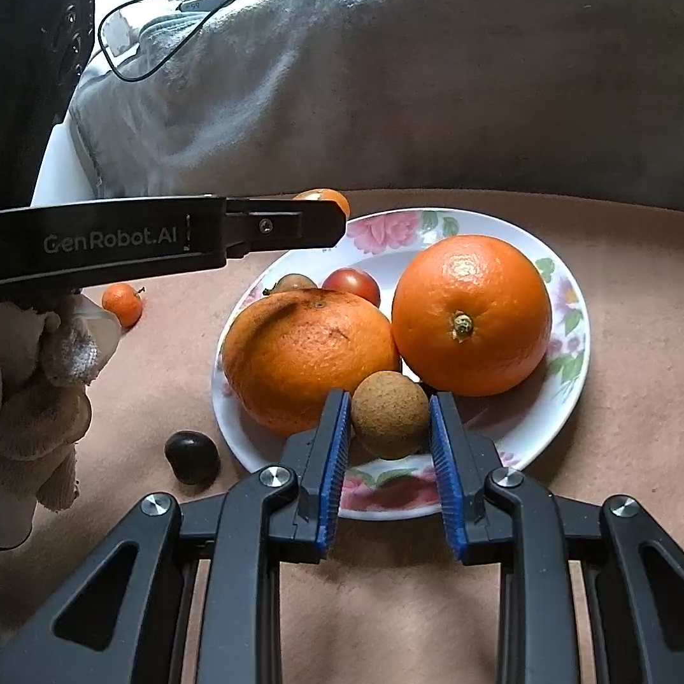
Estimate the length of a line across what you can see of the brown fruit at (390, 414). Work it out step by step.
True size ≈ 2.8 cm
Endpoints: (390, 371), (390, 460)
Size in pixels = 460 − 371 = 89 px
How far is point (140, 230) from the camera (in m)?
0.071
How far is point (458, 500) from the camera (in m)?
0.072
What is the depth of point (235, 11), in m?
0.220
